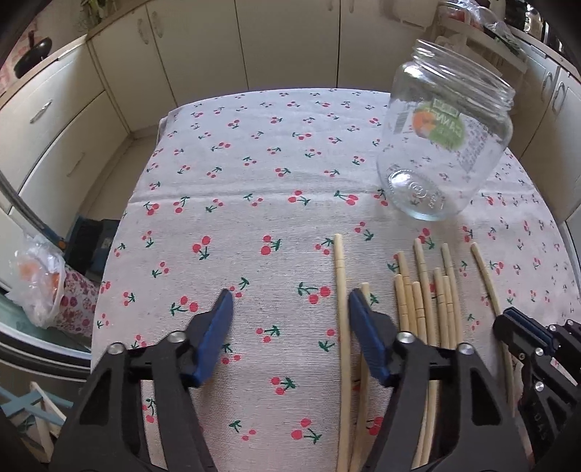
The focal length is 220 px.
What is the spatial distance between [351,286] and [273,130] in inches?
6.72

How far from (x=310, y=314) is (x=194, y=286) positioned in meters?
0.074

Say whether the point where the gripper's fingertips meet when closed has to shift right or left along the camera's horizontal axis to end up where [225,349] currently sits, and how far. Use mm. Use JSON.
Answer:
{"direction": "left", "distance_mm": 36}

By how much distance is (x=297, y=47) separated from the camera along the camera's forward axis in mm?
621

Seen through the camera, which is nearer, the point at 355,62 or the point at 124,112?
the point at 355,62

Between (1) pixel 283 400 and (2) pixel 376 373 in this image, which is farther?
(1) pixel 283 400

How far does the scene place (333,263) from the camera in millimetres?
138

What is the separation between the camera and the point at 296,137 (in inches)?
8.07

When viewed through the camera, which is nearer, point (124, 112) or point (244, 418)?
point (244, 418)

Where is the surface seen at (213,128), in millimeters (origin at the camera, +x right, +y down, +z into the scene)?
(-84, -121, 221)

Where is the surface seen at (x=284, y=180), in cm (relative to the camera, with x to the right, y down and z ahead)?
(-0.4, -4.5, 17.5)

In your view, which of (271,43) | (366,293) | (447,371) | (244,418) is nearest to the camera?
(447,371)

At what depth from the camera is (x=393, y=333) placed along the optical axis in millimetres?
79

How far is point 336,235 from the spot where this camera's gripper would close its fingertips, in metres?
0.051

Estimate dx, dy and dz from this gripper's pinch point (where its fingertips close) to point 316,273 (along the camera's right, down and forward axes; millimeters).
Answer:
(17, -12, 4)

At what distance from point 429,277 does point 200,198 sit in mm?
180

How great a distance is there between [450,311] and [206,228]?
18.0 cm

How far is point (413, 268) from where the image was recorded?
133 mm

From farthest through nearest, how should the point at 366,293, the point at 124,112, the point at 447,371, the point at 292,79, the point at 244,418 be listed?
the point at 124,112, the point at 292,79, the point at 366,293, the point at 244,418, the point at 447,371

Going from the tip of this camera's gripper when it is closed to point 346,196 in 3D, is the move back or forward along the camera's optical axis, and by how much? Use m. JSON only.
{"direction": "forward", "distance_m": 0.035}

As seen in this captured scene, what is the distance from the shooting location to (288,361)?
0.108 metres

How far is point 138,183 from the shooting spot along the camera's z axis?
184 millimetres

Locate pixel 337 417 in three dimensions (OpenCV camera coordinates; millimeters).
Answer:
(26, 97, 89)

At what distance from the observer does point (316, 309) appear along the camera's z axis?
0.405 feet

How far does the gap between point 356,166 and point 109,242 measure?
818 mm

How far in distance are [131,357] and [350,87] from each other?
3.322 ft

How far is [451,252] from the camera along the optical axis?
0.136 meters
